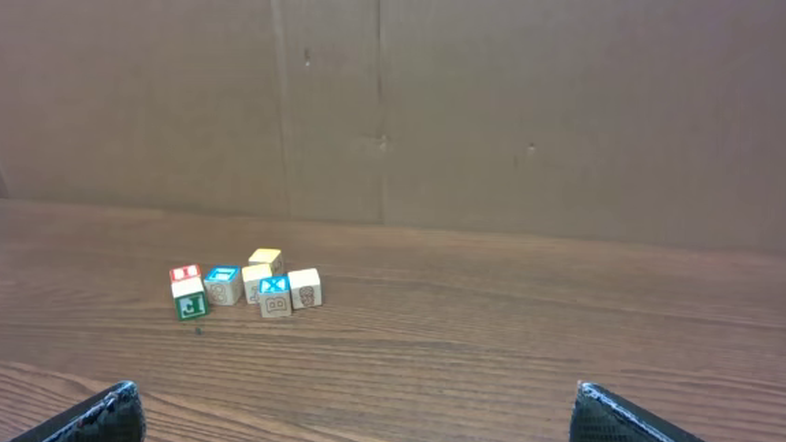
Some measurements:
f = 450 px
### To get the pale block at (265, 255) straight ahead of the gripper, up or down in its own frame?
Down.

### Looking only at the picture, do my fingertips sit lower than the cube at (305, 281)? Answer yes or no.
Yes.

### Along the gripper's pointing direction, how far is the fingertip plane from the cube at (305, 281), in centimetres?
32.7 cm.

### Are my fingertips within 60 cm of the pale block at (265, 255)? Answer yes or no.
Yes.

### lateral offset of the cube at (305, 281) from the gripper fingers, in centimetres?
Left: 5.2 cm.

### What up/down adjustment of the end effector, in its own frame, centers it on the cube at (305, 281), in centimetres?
Down: 15.2 cm.

